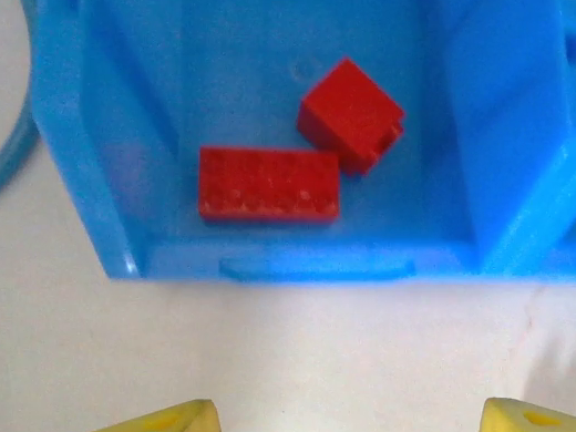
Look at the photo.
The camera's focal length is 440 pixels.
**Question:** If the blue tray @ (543,161) is the target, which direction of camera turn would worsen the aim, left or right?
**Answer:** Left

**Question:** If this photo were rotated 180 degrees, would the blue tray @ (543,161) end up left of centre?
**Answer:** Yes

